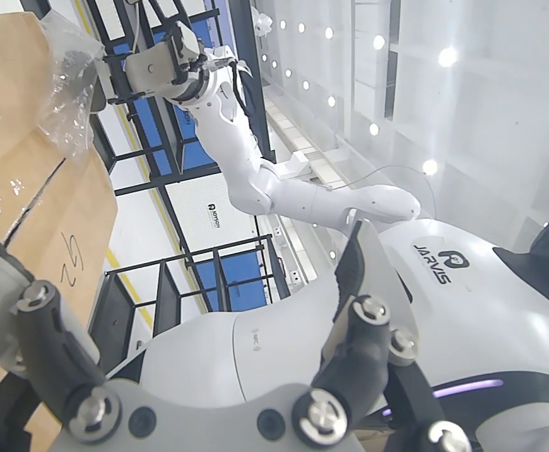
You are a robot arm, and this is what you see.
Q1. farther from camera: point column 260, row 115 or point column 334, row 392?
A1. point column 260, row 115

Q2. What depth would a depth sensor at the camera report for point column 313, row 146? A rough figure will do. Spell it out.
A2. two hundred sixty-seven inches

Q3. Give the depth of point column 113, row 127 relative to the camera. A rough figure will do. Spell it out.
A3. one hundred two inches

